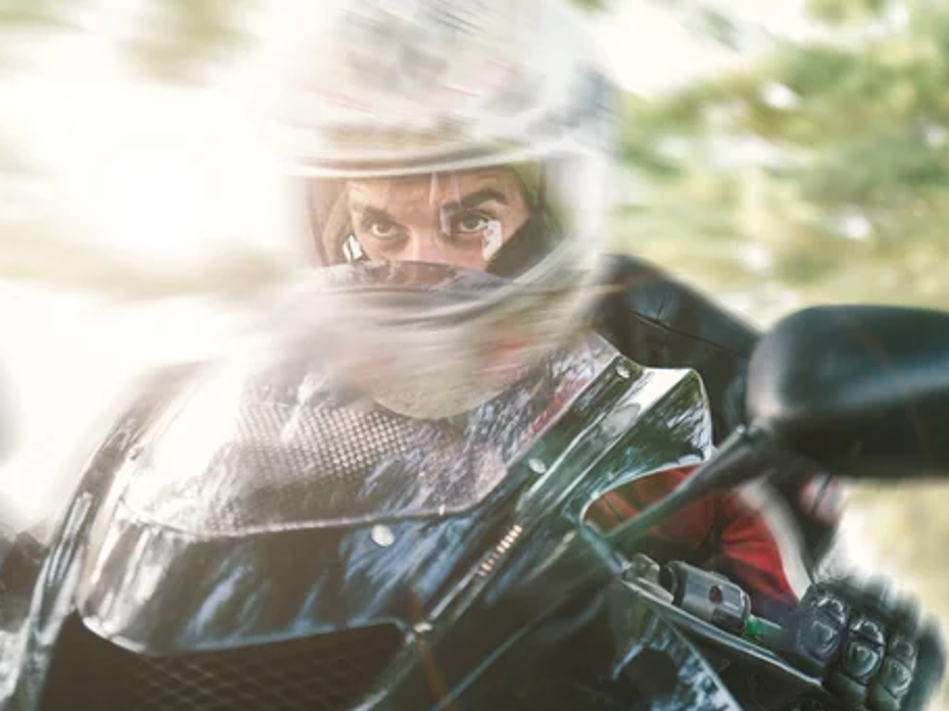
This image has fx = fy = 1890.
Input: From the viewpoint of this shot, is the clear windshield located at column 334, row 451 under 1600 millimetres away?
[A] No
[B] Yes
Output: B
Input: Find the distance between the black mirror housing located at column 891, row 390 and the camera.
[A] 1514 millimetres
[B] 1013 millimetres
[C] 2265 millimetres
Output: B
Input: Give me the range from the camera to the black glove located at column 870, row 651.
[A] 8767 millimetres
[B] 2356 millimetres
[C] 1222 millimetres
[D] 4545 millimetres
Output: C
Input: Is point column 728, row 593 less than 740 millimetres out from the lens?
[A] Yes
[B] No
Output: B
